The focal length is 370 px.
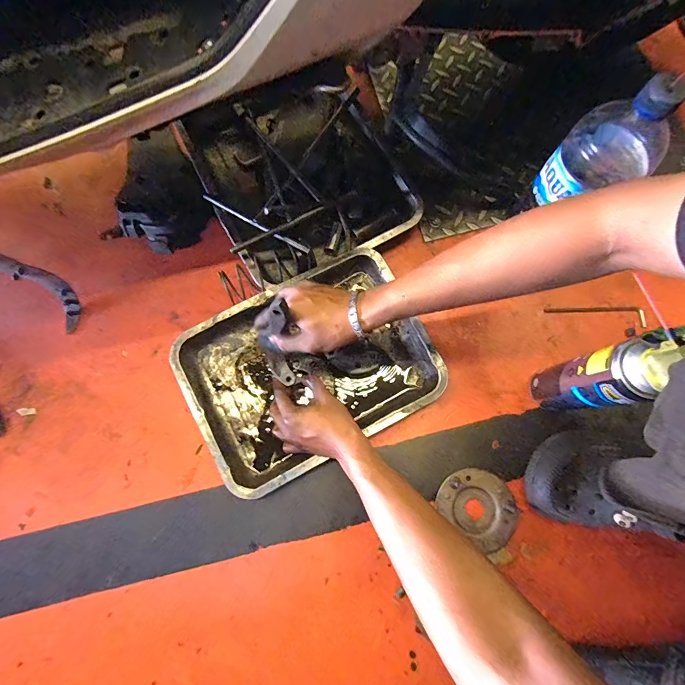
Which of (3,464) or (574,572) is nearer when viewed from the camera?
(574,572)

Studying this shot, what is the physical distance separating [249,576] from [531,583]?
0.390 meters

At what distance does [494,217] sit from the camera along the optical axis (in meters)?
0.628

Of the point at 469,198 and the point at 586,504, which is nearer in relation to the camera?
the point at 586,504

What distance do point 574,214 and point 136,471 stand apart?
2.077 feet

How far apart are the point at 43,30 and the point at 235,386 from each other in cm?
44.2

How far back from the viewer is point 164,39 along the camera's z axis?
0.340 metres

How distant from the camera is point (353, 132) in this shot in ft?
2.061

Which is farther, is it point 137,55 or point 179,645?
point 179,645

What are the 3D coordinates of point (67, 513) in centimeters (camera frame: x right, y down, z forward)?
(-40.8, 25.3, 54.8)

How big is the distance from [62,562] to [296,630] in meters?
0.357

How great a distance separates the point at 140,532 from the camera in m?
0.537

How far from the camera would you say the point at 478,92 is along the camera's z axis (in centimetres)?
67.5

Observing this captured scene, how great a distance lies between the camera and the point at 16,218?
658 millimetres

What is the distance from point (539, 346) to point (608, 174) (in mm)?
251

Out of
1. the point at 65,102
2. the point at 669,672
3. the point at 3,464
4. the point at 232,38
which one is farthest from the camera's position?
the point at 3,464

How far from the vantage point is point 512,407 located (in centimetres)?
55.5

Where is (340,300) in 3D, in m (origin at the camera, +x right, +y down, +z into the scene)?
(-0.002, -0.048, 0.425)

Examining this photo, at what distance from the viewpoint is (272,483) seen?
51.1 cm

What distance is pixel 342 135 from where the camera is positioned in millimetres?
626

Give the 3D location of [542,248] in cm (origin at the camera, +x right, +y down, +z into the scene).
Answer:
(17.4, -8.2, 32.2)

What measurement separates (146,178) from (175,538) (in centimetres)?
56.5

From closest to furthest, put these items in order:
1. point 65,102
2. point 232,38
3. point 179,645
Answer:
1. point 232,38
2. point 65,102
3. point 179,645
